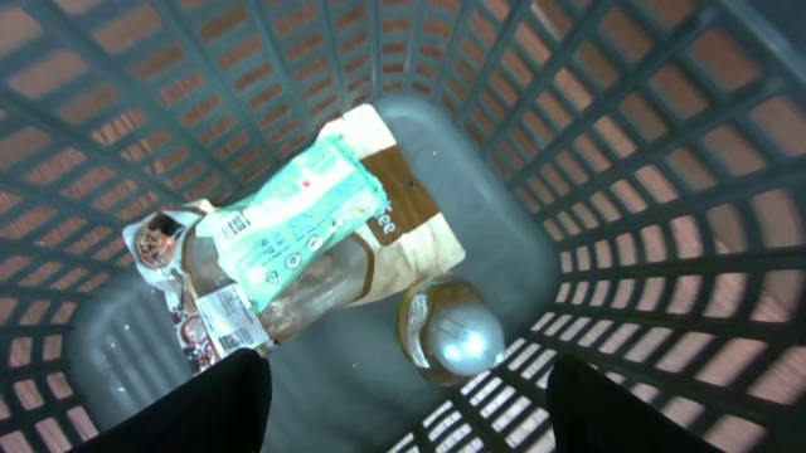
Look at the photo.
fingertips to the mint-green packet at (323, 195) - 0.209 m.
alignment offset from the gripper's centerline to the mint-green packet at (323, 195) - 0.057 m to the left, then 0.035 m down.
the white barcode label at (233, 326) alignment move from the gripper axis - 0.121 m to the left, then 0.118 m down.
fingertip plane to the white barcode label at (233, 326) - 0.158 m.
